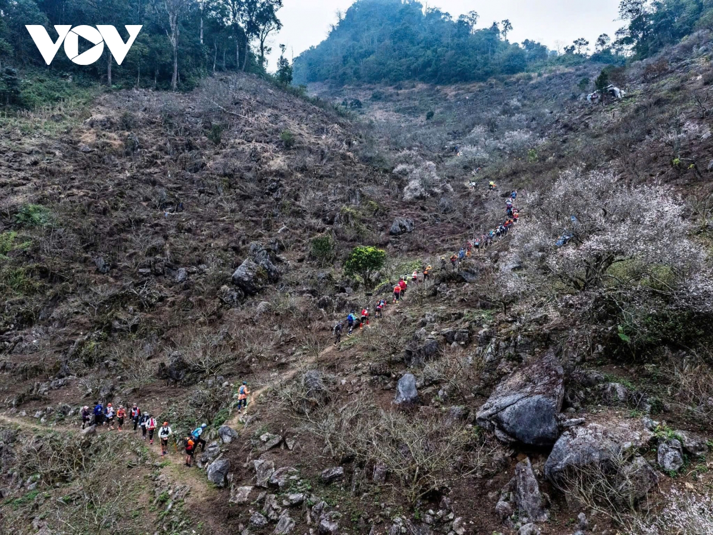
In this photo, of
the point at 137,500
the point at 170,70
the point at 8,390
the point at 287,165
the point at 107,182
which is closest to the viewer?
the point at 137,500

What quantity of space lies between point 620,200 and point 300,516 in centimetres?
1511

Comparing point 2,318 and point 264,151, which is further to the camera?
point 264,151

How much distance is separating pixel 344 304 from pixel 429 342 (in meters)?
8.93

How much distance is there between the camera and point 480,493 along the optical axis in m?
9.47

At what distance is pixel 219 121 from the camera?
1821 inches

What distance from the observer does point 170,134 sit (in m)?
41.3

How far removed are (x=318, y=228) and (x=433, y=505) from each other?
90.3 ft

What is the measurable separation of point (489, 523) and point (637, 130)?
37.1 metres

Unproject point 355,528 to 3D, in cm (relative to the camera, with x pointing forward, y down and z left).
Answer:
(949, 675, 1)

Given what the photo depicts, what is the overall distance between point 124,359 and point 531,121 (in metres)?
59.3

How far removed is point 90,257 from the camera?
2628 centimetres

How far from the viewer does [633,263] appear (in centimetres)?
1253

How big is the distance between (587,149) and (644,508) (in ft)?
118

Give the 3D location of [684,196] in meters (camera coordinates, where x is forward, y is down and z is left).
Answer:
(20.96, -4.05, -18.73)

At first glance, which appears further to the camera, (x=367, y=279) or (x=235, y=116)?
(x=235, y=116)

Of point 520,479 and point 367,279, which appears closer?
point 520,479

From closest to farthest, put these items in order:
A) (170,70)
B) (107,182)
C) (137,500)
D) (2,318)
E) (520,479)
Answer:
(520,479) < (137,500) < (2,318) < (107,182) < (170,70)

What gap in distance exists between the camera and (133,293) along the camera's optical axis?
78.8ft

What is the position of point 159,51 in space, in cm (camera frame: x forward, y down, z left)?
(5015, -2949, 2687)

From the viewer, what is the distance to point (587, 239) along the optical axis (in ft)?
43.2

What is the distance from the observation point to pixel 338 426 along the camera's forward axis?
12299 millimetres

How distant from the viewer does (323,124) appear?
174 ft
